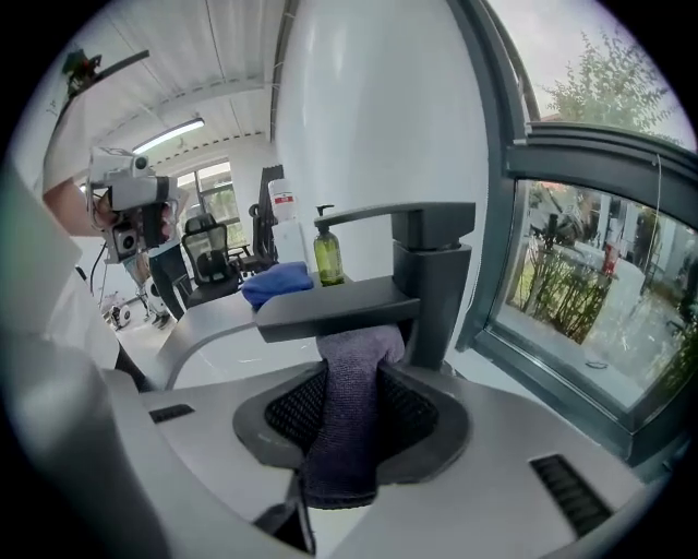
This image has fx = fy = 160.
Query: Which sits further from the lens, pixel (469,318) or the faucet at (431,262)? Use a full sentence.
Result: Of the faucet at (431,262) and pixel (469,318), the one sitting further away is pixel (469,318).
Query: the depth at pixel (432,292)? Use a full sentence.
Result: Pixel (432,292) sits 9.8 cm from the camera.
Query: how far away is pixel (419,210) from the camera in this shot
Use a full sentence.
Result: Pixel (419,210) appears at a camera distance of 7.7 cm.
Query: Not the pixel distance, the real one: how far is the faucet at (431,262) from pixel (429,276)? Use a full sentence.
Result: The real-world distance between the faucet at (431,262) and pixel (429,276) is approximately 0.9 cm.
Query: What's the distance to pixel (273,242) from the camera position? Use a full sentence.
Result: The camera is separated from pixel (273,242) by 200.6 cm.
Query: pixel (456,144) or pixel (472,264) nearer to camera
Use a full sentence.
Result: In the comparison between pixel (456,144) and pixel (472,264), the closer to the camera is pixel (456,144).
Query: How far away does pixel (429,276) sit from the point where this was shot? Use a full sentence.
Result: The camera is separated from pixel (429,276) by 9.3 cm.
